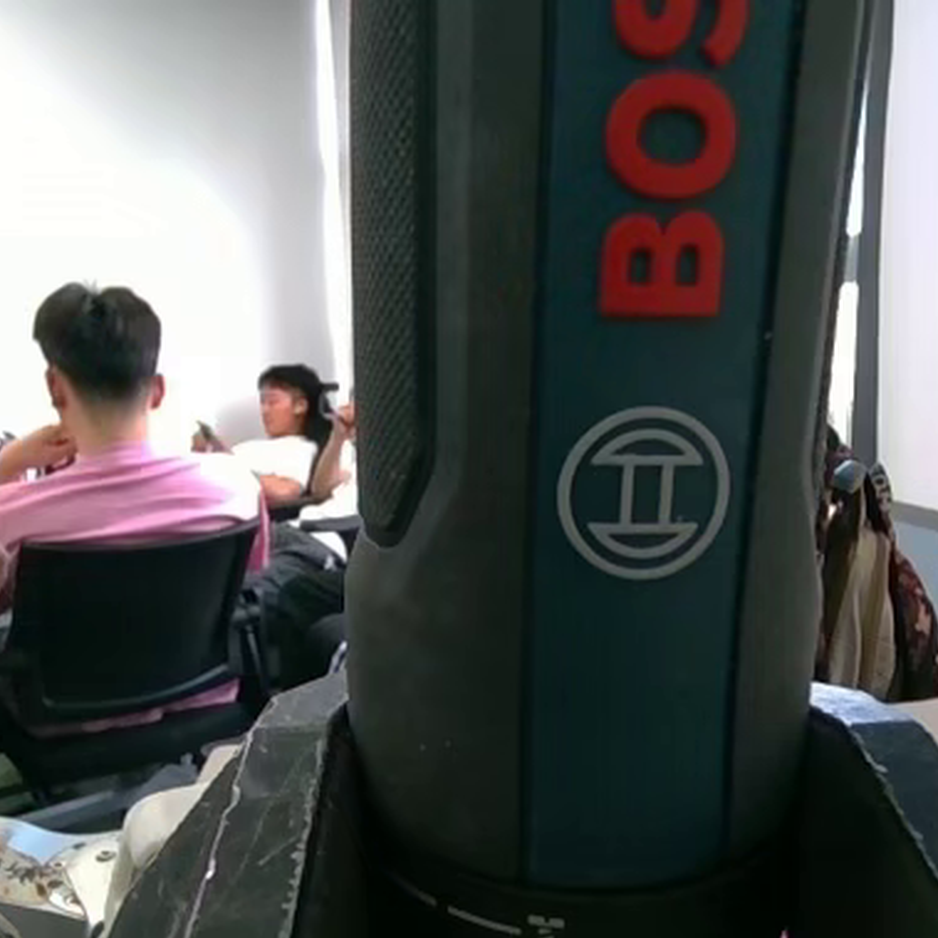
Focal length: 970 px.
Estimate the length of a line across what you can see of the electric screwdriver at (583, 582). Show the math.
Real span ≈ 3.4 cm
Edge pixels: (350, 581), (818, 585)
Apparent span = sqrt((818 - 350)^2 + (585 - 581)^2) = 468 px
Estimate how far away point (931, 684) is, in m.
1.060
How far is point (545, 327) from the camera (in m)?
0.060
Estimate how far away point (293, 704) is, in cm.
8.2
